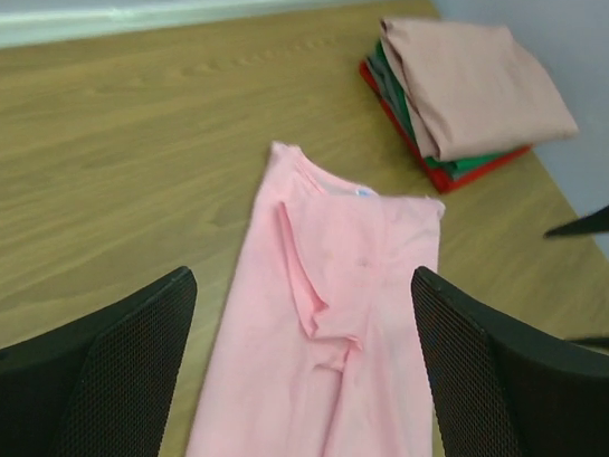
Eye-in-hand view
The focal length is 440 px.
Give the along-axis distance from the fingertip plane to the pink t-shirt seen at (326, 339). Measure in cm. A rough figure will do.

approximately 11 centimeters

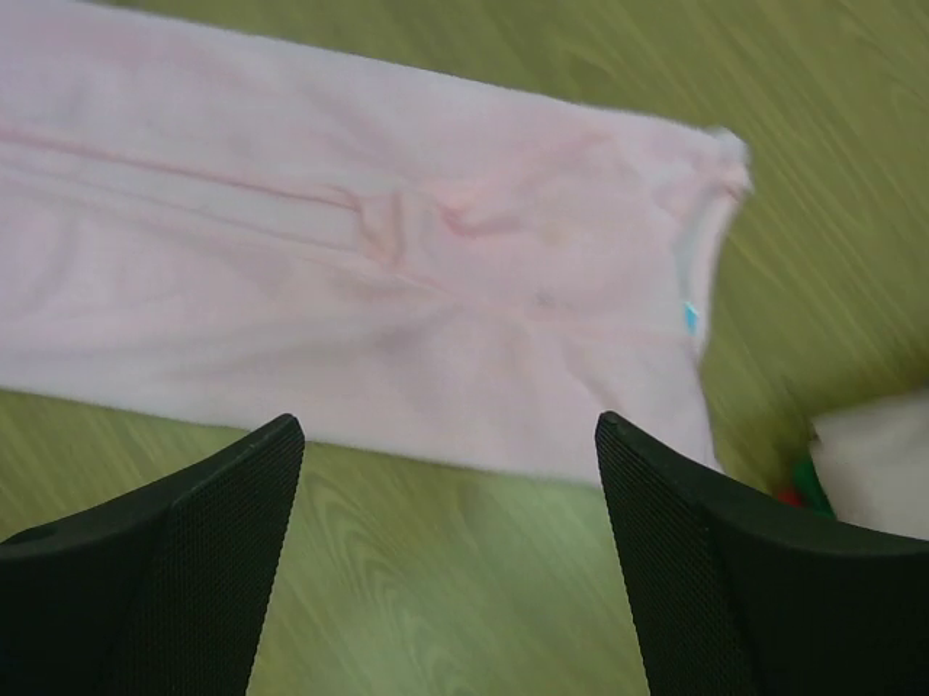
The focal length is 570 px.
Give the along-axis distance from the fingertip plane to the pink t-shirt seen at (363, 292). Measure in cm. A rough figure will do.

approximately 16 centimeters

